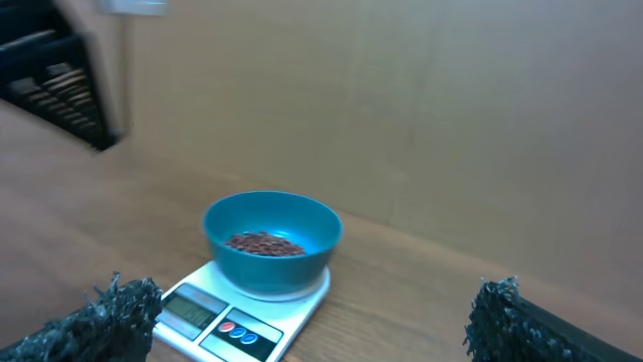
need to line the fingers up with the scale located at (224, 323), which way, left or right? Answer in JSON.

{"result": "left"}

How far left or right of the fingertips is the blue bowl located at (284, 214) (centimeters)? No need to be exact. Answer in JSON. Use signs: + is right.

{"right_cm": -5}

How far ahead of your fingertips is the blue bowl located at (284, 214), counting only the way the gripper faces (centimeters)? No need to be exact. Answer in JSON.

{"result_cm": 34}

Along the approach axis only, how far from the fingertips to the scale located at (224, 323) (centimeters)? No need to be exact. Answer in JSON.

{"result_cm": 18}

